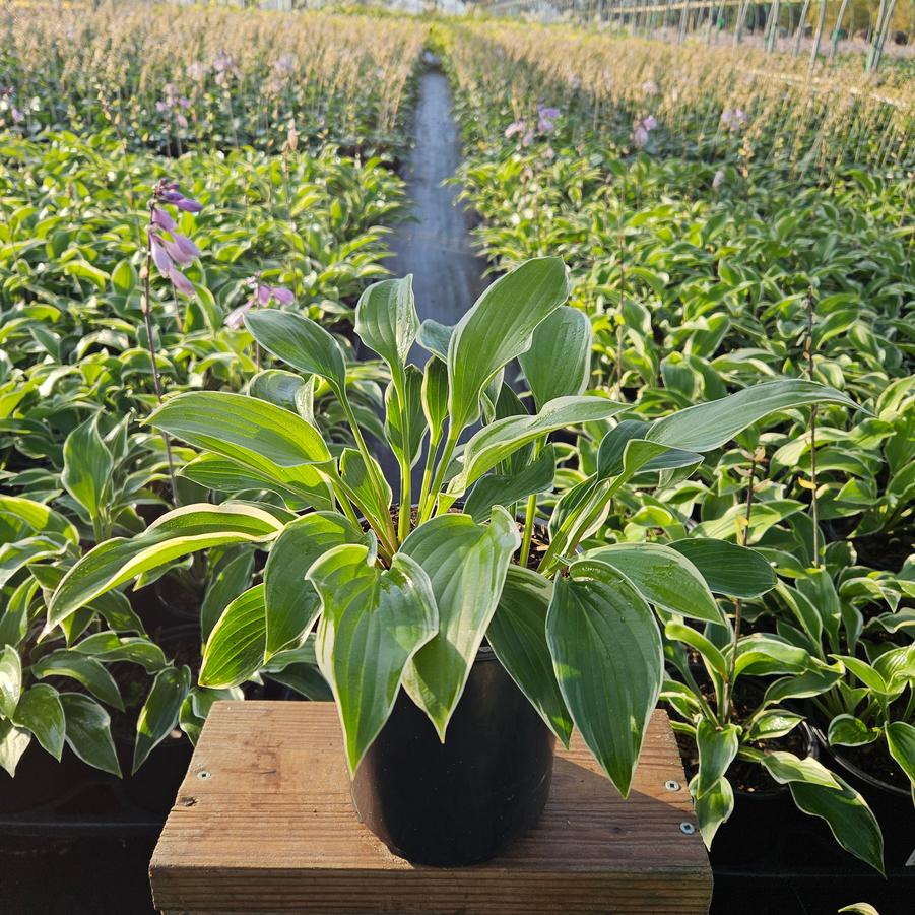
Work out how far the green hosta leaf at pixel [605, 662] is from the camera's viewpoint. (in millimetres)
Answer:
The depth of the green hosta leaf at pixel [605, 662] is 904 millimetres.
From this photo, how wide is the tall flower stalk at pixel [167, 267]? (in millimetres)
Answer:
The tall flower stalk at pixel [167, 267] is roughly 62 millimetres across.
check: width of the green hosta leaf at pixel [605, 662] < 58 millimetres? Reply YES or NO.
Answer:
NO
